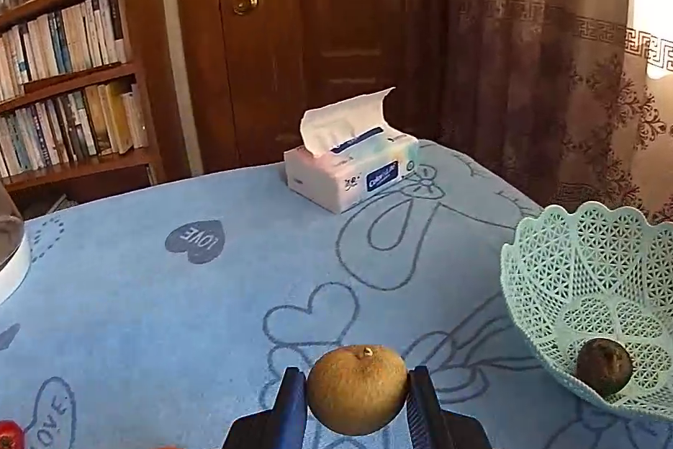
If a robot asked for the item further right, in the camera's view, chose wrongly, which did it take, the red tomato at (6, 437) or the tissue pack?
the red tomato
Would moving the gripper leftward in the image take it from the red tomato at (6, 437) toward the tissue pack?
no
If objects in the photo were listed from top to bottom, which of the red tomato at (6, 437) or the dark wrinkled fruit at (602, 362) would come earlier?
the dark wrinkled fruit
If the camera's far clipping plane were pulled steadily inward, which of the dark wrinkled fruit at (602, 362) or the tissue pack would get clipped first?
the tissue pack
